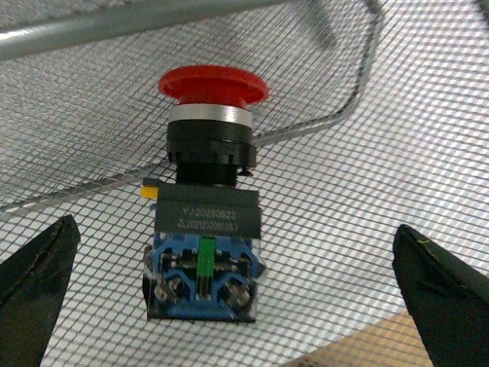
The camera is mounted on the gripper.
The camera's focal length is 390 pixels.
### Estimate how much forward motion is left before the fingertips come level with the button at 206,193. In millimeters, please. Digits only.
12

